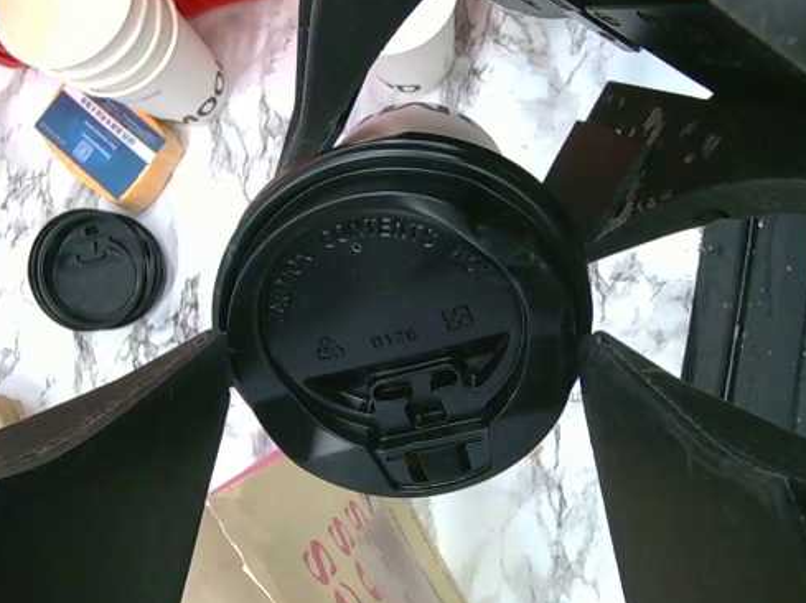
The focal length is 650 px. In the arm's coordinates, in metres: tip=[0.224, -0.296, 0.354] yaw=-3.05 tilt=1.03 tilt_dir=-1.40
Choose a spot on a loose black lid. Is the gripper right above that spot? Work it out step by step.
Loose black lid: pixel (94, 267)
Where the gripper would land: (405, 344)
Gap right in the picture ≈ -0.295 m
Gap up in the picture ≈ 0.068 m
Picture right, in the arm's axes = (cos(yaw), sin(yaw)) = (cos(-3.05), sin(-3.05)) = (-0.996, -0.091)
Picture up, in the arm's axes = (-sin(yaw), cos(yaw)) = (0.091, -0.996)
Move = gap right × picture right + gap up × picture up = -0.295 × (-0.996, -0.091) + 0.068 × (0.091, -0.996) = (0.300, -0.041) m
Target = tip + move = (0.224, -0.296) + (0.300, -0.041) = (0.524, -0.337) m
Length of the move = √(0.300² + (-0.041)²) = 0.303 m
Lined up (within 0.02 m)? 0.303 ≥ 0.02, so no
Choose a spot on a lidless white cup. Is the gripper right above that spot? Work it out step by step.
Lidless white cup: pixel (429, 42)
Where the gripper would land: (405, 344)
Gap right in the picture ≈ -0.026 m (measured parallel to the ground, though from here the point appears right of the landing spot)
Gap up in the picture ≈ 0.195 m
Picture right, in the arm's axes = (cos(yaw), sin(yaw)) = (cos(-3.05), sin(-3.05)) = (-0.996, -0.091)
Picture up, in the arm's axes = (-sin(yaw), cos(yaw)) = (0.091, -0.996)
Move = gap right × picture right + gap up × picture up = -0.026 × (-0.996, -0.091) + 0.195 × (0.091, -0.996) = (0.044, -0.192) m
Target = tip + move = (0.224, -0.296) + (0.044, -0.192) = (0.268, -0.488) m
Length of the move = √(0.044² + (-0.192)²) = 0.197 m
Lined up (within 0.02 m)? 0.197 ≥ 0.02, so no
